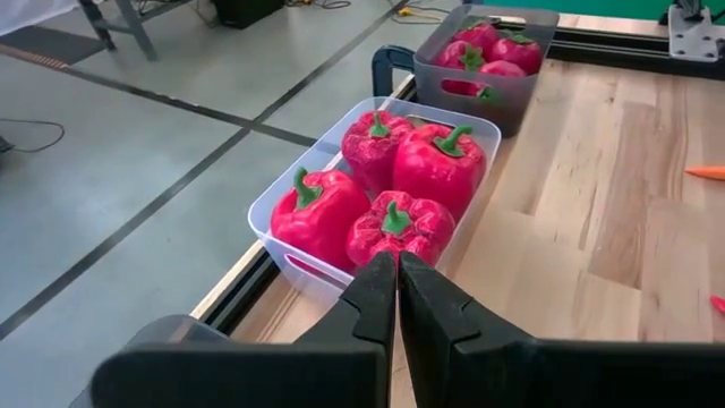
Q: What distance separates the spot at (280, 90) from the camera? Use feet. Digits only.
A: 7.8
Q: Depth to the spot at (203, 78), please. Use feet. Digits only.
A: 8.6
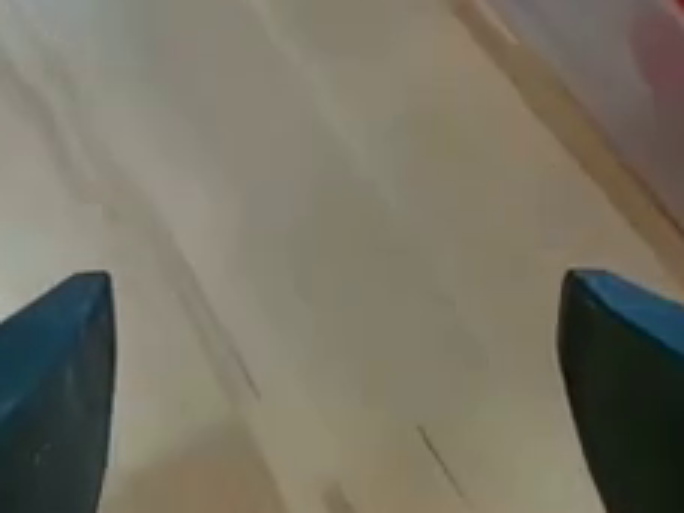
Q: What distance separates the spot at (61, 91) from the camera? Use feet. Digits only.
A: 0.8
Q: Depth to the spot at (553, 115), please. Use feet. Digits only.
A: 0.8
